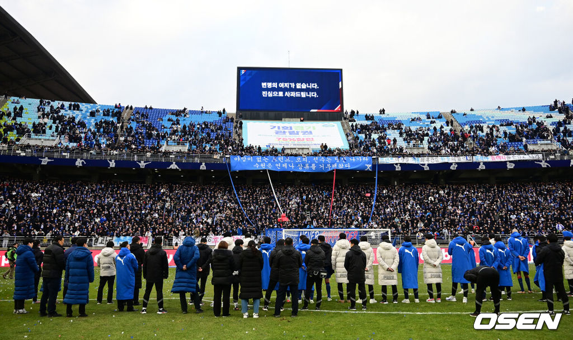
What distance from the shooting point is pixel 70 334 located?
788cm

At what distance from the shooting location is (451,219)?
3347 cm

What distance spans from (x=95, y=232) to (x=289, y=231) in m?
15.7

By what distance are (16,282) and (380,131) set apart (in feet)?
133

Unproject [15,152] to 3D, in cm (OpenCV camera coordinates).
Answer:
(-2308, -148, 3416)

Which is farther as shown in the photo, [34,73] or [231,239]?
[34,73]

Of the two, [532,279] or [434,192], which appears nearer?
[532,279]

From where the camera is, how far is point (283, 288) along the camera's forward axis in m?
9.65

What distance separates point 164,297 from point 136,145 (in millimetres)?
29358

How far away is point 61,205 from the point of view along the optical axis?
33188 mm

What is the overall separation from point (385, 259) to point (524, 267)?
5.43 meters

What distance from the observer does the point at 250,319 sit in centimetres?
922

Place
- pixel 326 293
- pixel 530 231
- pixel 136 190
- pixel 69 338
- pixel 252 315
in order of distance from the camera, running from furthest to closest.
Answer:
pixel 136 190, pixel 530 231, pixel 326 293, pixel 252 315, pixel 69 338

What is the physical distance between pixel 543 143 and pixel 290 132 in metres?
26.3

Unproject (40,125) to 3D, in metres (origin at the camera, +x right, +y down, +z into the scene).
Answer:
(-24.49, -4.39, 39.88)

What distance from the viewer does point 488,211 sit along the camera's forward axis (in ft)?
115

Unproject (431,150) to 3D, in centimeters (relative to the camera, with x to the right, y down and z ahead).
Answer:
(1487, -201, 4109)

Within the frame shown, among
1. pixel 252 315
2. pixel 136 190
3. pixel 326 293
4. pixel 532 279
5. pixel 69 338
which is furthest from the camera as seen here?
pixel 136 190

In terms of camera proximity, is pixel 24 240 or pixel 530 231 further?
pixel 530 231

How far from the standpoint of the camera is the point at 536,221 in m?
33.3

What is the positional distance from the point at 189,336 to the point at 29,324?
4.02 meters

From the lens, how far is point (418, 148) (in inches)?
1673

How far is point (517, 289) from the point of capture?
14.0 m
